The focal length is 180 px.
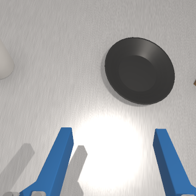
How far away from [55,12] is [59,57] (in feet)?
0.359

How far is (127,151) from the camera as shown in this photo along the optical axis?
323mm

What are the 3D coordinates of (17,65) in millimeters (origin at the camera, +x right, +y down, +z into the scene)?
(-148, -61, 341)

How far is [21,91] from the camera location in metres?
0.327

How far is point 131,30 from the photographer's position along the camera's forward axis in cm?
40.8

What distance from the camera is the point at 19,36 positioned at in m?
0.360

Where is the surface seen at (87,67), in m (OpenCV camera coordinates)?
(-0.021, -0.061, 0.362)

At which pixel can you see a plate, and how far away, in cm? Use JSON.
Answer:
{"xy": [139, 71], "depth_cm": 37.4}

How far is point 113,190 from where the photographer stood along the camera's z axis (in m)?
0.300

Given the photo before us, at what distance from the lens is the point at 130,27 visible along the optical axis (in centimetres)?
41.0

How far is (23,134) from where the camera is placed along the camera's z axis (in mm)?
306

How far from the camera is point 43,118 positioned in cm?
31.9
